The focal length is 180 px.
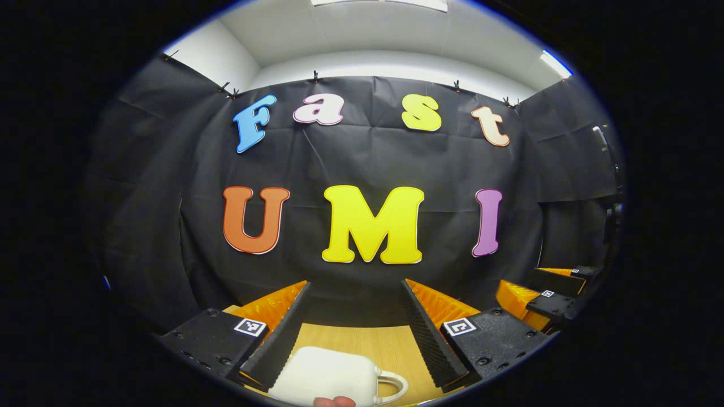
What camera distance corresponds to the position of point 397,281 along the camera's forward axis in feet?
1.634

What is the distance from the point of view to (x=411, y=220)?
1.701 ft

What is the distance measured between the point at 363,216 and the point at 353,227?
4.5cm

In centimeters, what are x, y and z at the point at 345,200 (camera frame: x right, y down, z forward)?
(-4.6, -1.6, 51.3)

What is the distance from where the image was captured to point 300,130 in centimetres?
53.3

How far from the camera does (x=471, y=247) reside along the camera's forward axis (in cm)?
52.3

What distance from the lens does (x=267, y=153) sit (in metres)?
0.523

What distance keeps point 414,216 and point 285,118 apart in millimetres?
585

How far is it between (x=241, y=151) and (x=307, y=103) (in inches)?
12.40

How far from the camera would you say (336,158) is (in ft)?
1.735

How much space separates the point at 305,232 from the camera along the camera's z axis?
0.505 meters

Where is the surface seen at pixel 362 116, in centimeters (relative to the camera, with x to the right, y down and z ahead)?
(0.4, -35.1, 55.6)

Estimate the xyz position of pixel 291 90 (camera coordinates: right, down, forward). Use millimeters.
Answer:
(-289, -543, 556)

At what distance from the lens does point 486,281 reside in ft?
1.674

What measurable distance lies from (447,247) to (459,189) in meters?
0.228

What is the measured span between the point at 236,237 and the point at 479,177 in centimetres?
89.4

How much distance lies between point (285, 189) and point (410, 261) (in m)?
0.454

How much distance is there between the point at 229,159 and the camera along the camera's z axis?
51.4cm
